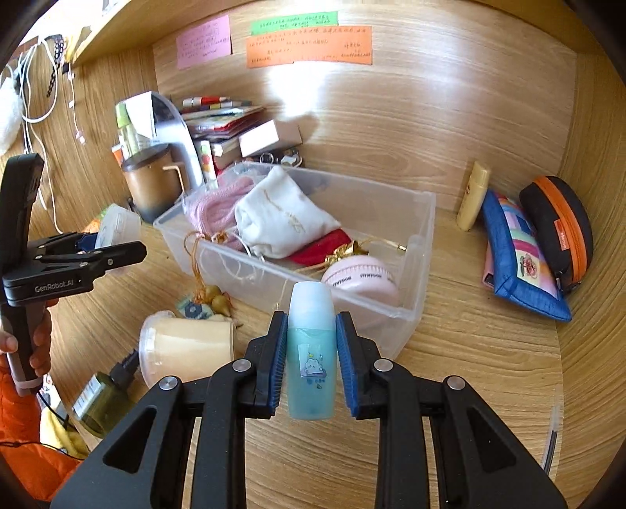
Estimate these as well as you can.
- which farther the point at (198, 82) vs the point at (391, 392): the point at (198, 82)
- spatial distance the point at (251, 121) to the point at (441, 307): 0.381 metres
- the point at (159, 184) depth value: 0.310 metres
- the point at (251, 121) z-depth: 0.344 metres
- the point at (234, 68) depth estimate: 0.311 metres
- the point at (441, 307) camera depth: 0.217 metres
